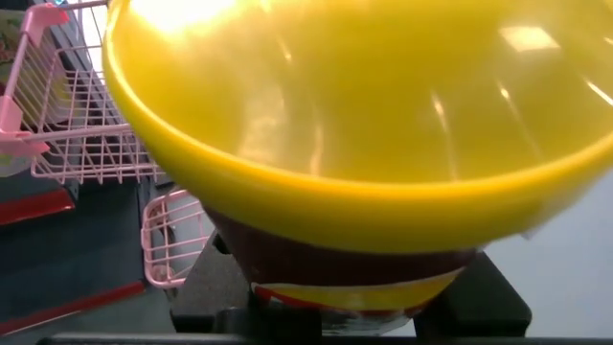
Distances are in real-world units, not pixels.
The spot at (46, 203) and the spot at (34, 204): distance? Use a full sentence. distance from the spot at (46, 203) to the spot at (34, 204) is roughly 17 mm
Tell me how far into the scene the spot at (147, 276) sits, measured from the camera. Use a full sentence. The spot at (147, 276) appears at a camera distance of 867 mm.
Need depth of the spot at (15, 204) from the camera. Use a full sentence. In camera coordinates, the spot at (15, 204) has a depth of 557 mm.
Now find how far the spot at (117, 218) is from the spot at (147, 276). Use a full sentence. As the crow flies, the spot at (147, 276) to the spot at (117, 218) is 221 mm.
